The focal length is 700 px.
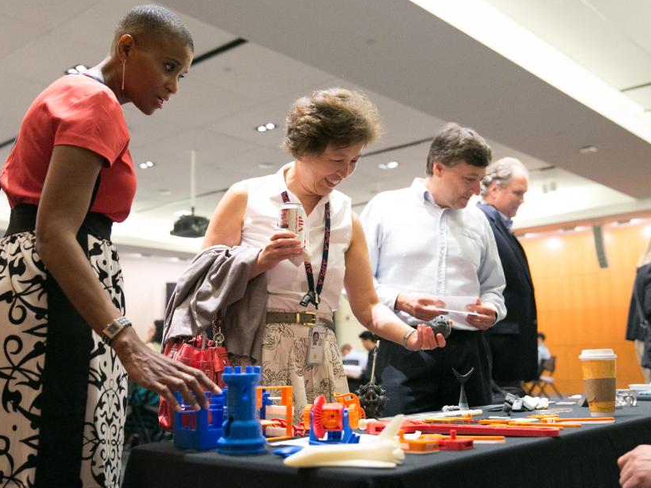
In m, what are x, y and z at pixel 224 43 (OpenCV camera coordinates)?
(-0.78, -1.55, 5.41)

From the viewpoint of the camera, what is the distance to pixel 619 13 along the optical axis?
5.58m

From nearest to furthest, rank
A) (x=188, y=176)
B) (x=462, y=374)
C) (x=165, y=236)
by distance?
(x=462, y=374) → (x=188, y=176) → (x=165, y=236)

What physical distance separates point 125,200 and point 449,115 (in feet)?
18.4

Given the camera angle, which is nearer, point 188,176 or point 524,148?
point 524,148

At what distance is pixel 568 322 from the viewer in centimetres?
1227

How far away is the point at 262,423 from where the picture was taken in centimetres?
119

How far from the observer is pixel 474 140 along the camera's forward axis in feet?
7.74

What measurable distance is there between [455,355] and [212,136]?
19.6ft

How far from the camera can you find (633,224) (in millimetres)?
11455

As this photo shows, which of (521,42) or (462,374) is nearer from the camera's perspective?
(462,374)

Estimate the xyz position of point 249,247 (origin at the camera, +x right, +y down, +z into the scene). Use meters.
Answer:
(-0.17, 0.01, 1.57)

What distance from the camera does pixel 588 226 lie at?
461 inches

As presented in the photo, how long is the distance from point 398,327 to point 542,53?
489 centimetres

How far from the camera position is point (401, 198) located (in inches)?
96.4

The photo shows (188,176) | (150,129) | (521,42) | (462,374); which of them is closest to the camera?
(462,374)

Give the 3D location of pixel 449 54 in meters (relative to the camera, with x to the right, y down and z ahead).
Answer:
(0.91, -1.39, 5.15)

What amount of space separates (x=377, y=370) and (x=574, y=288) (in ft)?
35.7

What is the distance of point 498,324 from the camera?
267 cm

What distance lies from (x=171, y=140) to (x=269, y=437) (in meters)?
6.98

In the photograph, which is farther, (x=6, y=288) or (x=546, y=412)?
(x=546, y=412)

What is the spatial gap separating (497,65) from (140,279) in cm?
1037

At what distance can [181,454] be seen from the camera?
1052mm
